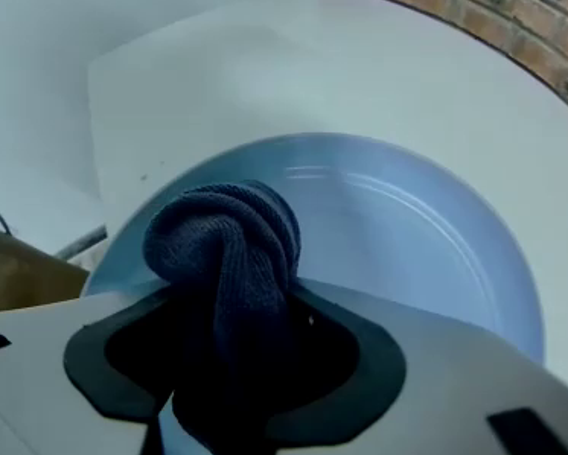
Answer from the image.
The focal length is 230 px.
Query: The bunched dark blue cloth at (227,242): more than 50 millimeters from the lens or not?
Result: yes
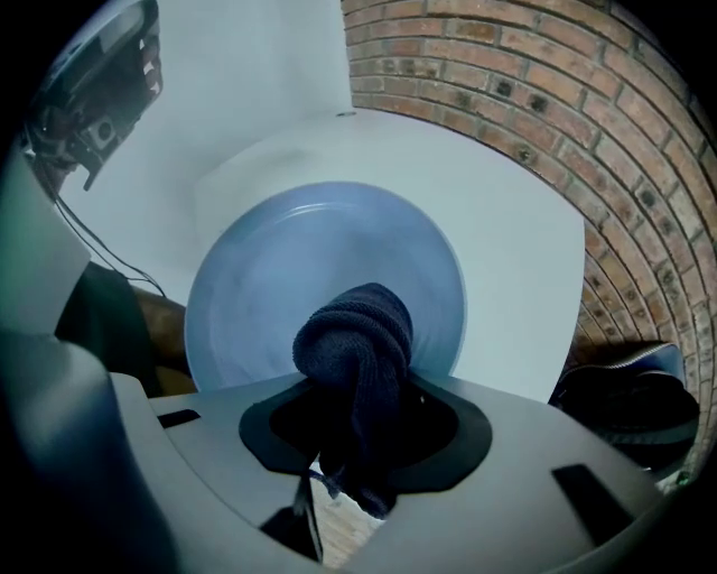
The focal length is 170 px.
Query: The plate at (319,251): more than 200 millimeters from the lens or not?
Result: no
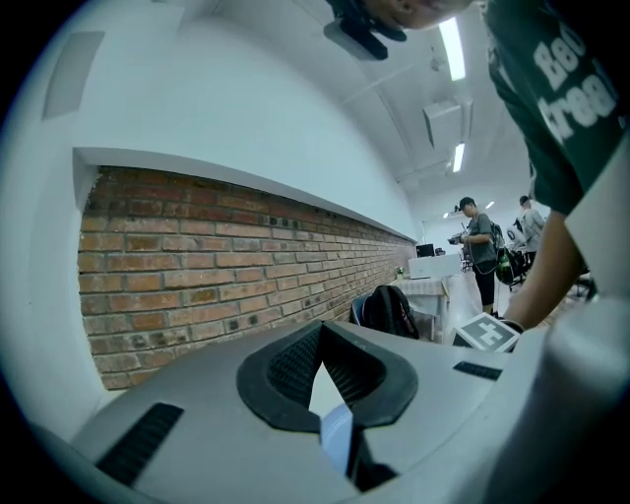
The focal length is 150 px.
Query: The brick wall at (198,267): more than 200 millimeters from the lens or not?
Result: yes
